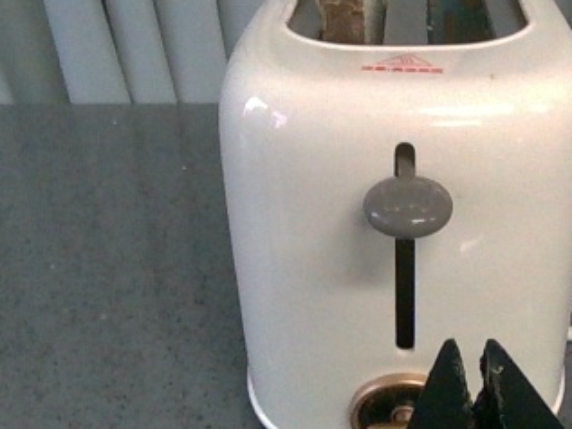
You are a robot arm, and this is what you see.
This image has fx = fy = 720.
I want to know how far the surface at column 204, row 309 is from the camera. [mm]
385 mm from the camera.
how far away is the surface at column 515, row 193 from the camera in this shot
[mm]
Depth: 212 mm.
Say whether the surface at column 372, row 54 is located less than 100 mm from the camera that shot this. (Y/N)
N.
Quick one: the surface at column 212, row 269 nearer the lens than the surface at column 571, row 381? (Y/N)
N.
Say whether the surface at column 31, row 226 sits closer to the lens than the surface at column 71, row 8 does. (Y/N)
Y.
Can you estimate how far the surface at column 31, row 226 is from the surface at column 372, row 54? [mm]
My estimate is 314 mm.
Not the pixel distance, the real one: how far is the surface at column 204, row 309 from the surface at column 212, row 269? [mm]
35 mm
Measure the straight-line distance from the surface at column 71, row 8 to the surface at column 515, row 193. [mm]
Roughly 467 mm in a straight line.
